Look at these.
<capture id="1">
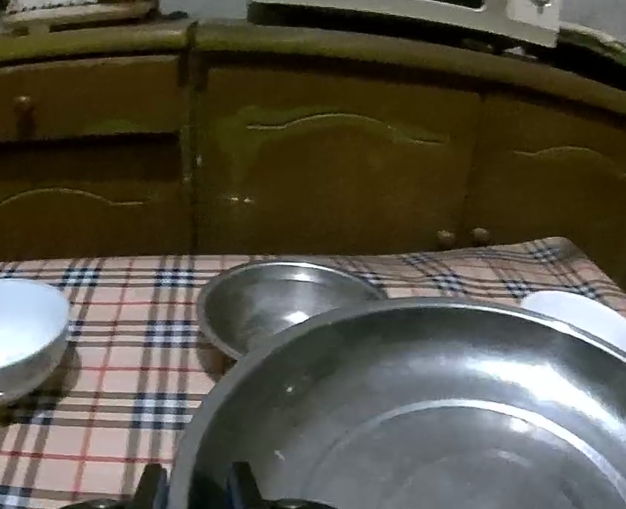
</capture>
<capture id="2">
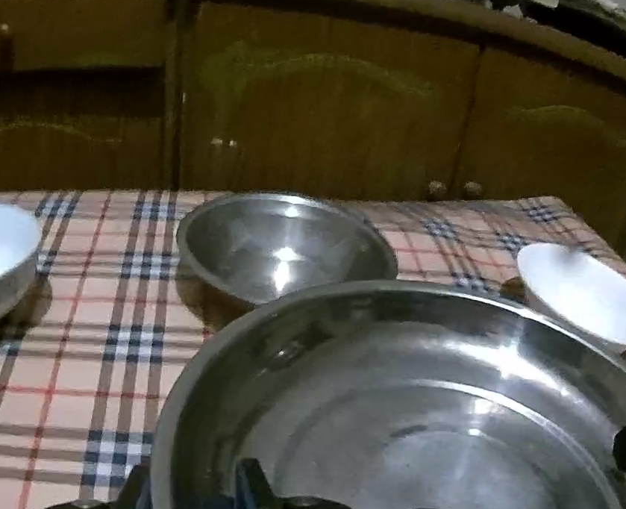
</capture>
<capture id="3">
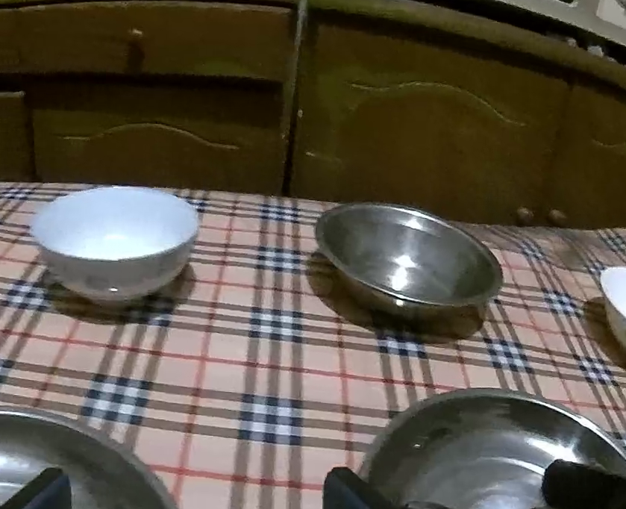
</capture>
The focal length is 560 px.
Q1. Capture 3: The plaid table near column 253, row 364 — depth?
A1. ~38.5 cm

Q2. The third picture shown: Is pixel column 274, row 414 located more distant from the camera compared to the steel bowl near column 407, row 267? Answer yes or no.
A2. no

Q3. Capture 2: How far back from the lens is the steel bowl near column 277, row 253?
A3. ~47.1 cm

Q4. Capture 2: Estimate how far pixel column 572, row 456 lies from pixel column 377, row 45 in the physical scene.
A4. ~57.4 cm

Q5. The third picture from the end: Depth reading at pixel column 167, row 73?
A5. ~63.7 cm

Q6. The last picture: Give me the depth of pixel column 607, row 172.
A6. ~77.1 cm

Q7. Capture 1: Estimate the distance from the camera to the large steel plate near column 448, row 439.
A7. ~20.7 cm

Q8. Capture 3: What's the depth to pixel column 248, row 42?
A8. ~67.9 cm

